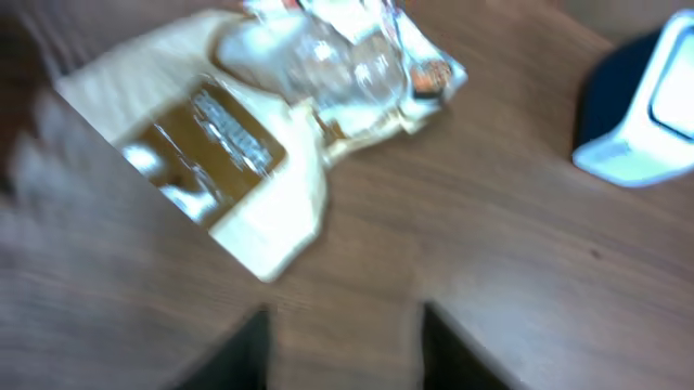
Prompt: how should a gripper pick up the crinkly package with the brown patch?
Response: pinch it gently by an edge and lift slowly so it doesn't tear or get crushed.

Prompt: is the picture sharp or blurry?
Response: it's pretty blurry, with the dark shapes along the bottom edge especially out of focus.

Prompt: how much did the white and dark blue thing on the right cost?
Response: can't tell from a photo.

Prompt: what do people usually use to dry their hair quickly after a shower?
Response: a hair dryer

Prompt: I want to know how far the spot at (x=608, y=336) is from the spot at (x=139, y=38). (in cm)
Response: approx. 44.9 centimetres

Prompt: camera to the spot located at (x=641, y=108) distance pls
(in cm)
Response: approx. 28.1 centimetres

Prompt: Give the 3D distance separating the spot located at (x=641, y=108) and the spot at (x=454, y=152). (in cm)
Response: approx. 15.1 centimetres

